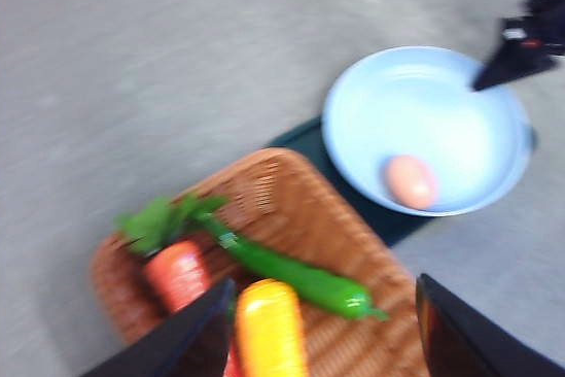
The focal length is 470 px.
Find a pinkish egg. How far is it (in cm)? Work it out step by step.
Pixel: (409, 176)
Endpoints: (396, 157), (426, 207)
Apparent span = √((426 - 396)² + (207 - 157)²) = 58 px
Actual span ≈ 5.8 cm
Depth = focal length × actual span / apparent span = 470 × 5.8 / 58 = 47.0 cm
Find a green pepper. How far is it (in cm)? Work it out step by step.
Pixel: (333, 294)
Endpoints: (211, 234), (386, 317)
Apparent span = √((386 - 211)² + (317 - 234)²) = 194 px
Actual span ≈ 16.4 cm
Depth = focal length × actual span / apparent span = 470 × 16.4 / 194 = 39.7 cm
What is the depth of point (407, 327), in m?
0.379
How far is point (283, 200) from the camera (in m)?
0.452
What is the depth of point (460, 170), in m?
0.507
